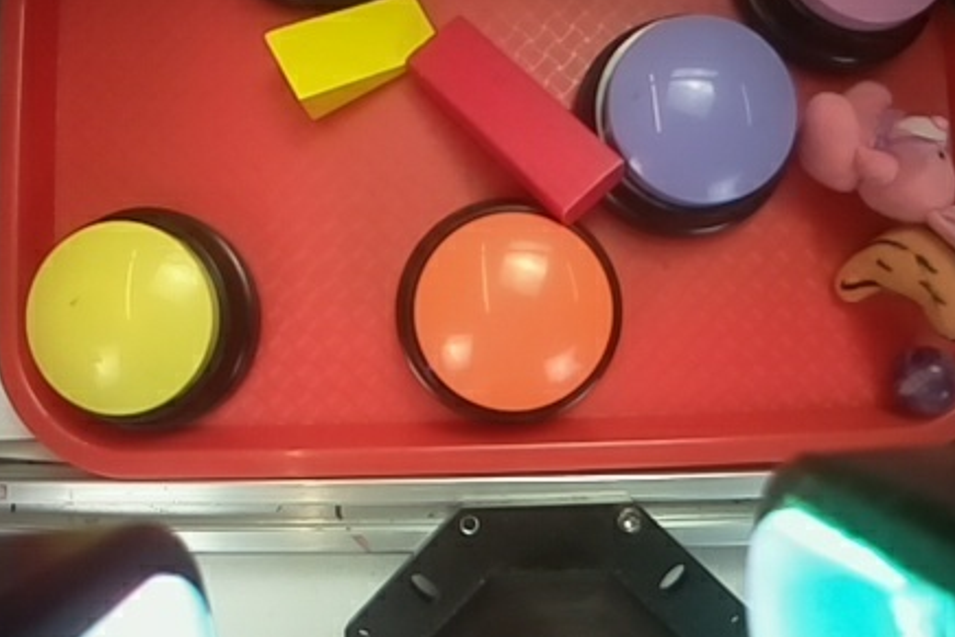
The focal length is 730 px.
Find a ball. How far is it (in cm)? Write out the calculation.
Pixel: (927, 377)
Endpoints: (929, 346), (929, 417)
Span in pixels = 417 − 346 = 71 px
Actual span ≈ 2.8 cm
Distance from the camera = focal length × actual span / span in pixels = 730 × 2.8 / 71 = 28.8 cm
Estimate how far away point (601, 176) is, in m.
0.259
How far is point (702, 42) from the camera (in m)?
0.269
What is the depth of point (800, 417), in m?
0.297
